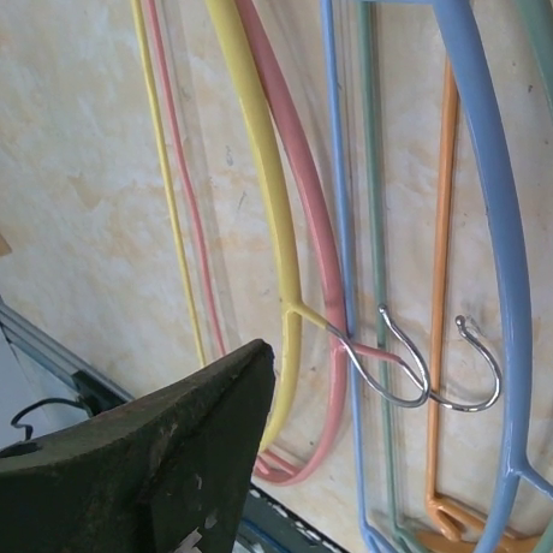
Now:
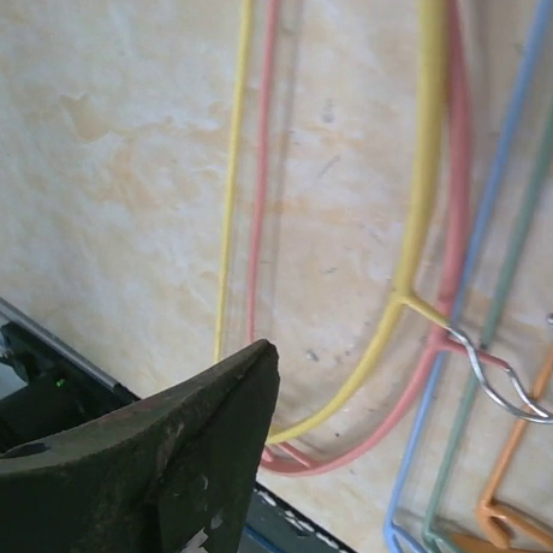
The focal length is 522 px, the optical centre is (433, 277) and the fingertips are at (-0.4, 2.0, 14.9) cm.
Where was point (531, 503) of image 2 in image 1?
[470, 494]
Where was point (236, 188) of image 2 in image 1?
[188, 231]
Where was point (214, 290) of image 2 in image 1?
[192, 321]
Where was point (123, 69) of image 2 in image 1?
[97, 146]
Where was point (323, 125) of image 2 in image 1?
[229, 168]
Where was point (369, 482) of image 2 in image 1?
[346, 487]
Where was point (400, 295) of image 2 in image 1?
[288, 305]
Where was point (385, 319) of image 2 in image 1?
[286, 328]
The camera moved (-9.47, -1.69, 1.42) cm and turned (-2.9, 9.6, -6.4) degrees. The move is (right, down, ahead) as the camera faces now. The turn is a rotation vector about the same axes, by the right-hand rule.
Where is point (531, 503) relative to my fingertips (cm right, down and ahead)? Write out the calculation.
In image 1: (470, 494)
Lens distortion: small
Corrected for the turn = (470, 494) rotated by (2.9, -9.6, 6.4) degrees = (360, 463)
Shift in x = 360 − 531 = -171 px
Pixels from centre = 360 − 433 = -73 px
Depth = (focal length × move right − pixels from centre × move ahead) / shift = (522 × (-9.47) − (-73) × 1.42) / (-171) = (-4943.34 − (-103.66)) / (-171) = -4839.68 / (-171) = 28.3 cm
Right of the camera = (x − centre x) × depth / focal length = (531 − 433) × 28.3 / 522 = 5.3 cm
Down from the camera = (y − centre y) × depth / focal length = (503 − 277) × 28.3 / 522 = 12.3 cm
Offset = (right, down, depth) − fingertips = (5.3, 12.3, 28.3) − (-0.4, 2.0, 14.9) = (5.7, 10.3, 13.4) cm
If I closed now, would that point be between the fingertips? no
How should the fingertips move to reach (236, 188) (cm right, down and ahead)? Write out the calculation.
In image 1: (188, 231)
Lens distortion: small
Corrected for the turn = (188, 231) rotated by (2.9, -9.6, 6.4) degrees = (78, 163)
Shift in x = 78 − 236 = -158 px
Pixels from centre = 78 − 433 = -355 px
Depth = (focal length × move right − pixels from centre × move ahead) / shift = (522 × (-9.47) − (-355) × 1.42) / (-158) = (-4943.34 − (-504.1)) / (-158) = -4439.24 / (-158) = 28.1 cm
Right of the camera = (x − centre x) × depth / focal length = (236 − 433) × 28.1 / 522 = -10.6 cm
Down from the camera = (y − centre y) × depth / focal length = (188 − 277) × 28.1 / 522 = -4.8 cm
Offset = (right, down, depth) − fingertips = (-10.6, -4.8, 28.1) − (-0.4, 2.0, 14.9) = (-10.2, -6.8, 13.2) cm
If I closed now, would that point be between the fingertips? no
